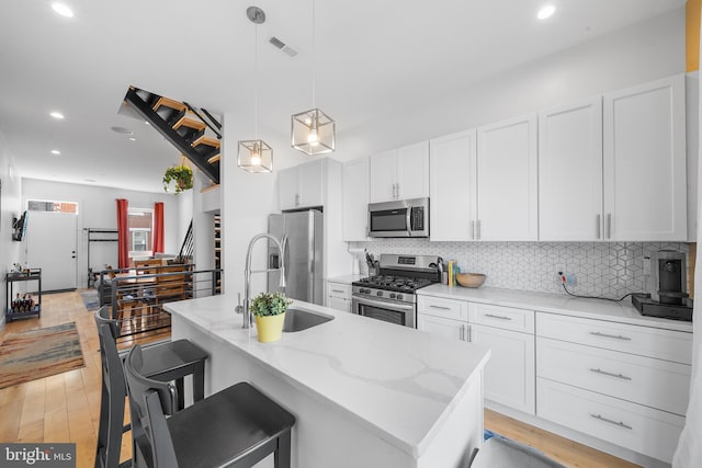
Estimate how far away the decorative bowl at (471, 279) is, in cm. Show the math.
Edges: (456, 278), (486, 279)
True size ≈ 29.1 cm
Size in pixels = sqrt((486 - 456)^2 + (279 - 278)^2) = 30 px
Focal length ≈ 280 px
Distance from the camera = focal length * true size / size in pixels = 280 * 29.1 / 30 = 271.6 cm
